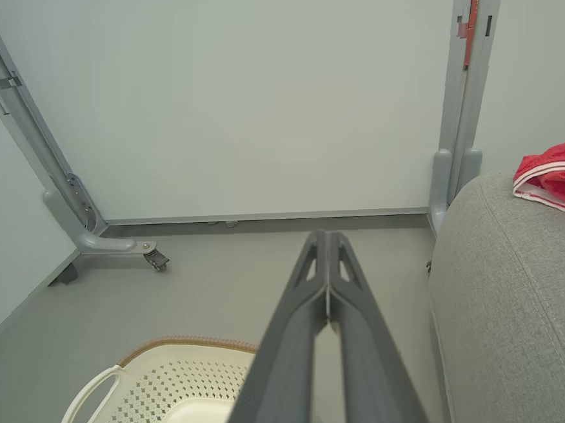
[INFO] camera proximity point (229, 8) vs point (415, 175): Point (229, 8)
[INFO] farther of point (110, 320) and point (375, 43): Point (110, 320)
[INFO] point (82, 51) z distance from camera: 28.2 inches
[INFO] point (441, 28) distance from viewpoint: 22.2 inches
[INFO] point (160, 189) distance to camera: 35.1 inches
